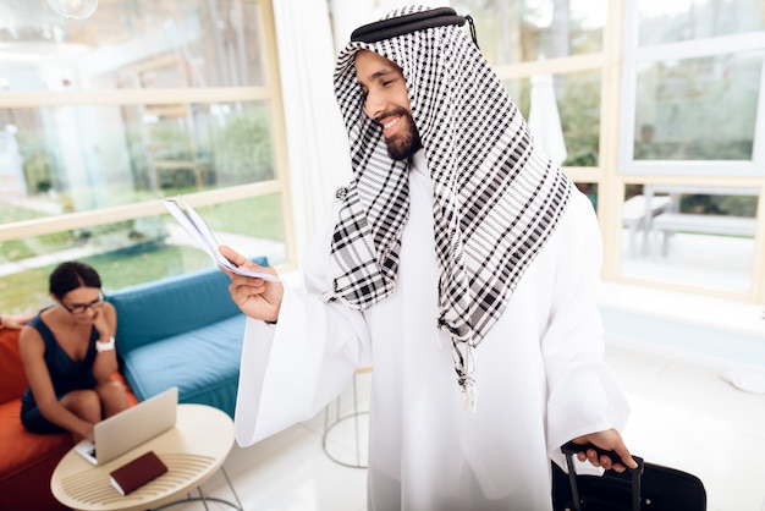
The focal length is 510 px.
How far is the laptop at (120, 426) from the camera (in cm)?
194.2
